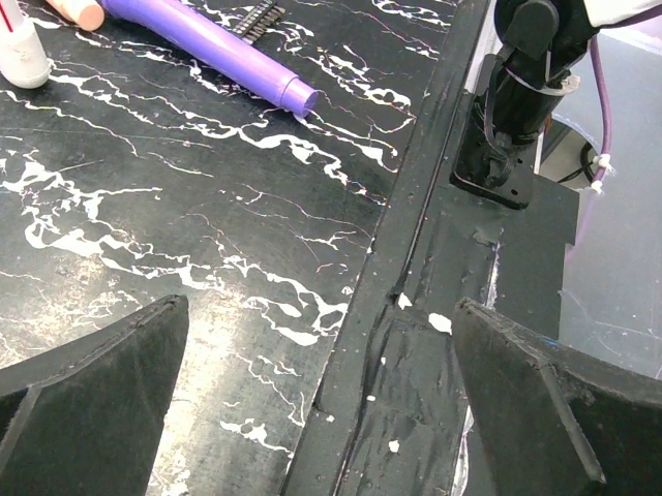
1. The point at [253, 56]: more than 70 cm from the lens or not?
No
2. What's the range from the camera to the point at [629, 28]? Measure in centimetres.
57.4
3. Distance between the point at [424, 235] and the point at [629, 28] please
Measure in centimetres.
46.8
4. At what distance from the camera does the point at [424, 235] appear? Measure in centimetres.
35.3
